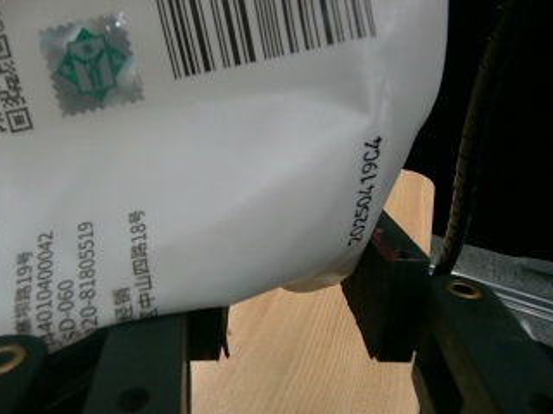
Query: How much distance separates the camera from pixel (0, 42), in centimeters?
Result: 5.7 cm
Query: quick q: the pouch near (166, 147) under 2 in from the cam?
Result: No
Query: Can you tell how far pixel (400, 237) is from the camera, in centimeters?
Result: 8.4 cm
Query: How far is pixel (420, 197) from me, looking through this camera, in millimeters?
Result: 357 mm
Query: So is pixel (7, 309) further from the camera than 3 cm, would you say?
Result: Yes
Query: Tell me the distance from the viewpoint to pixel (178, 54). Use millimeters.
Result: 60 mm
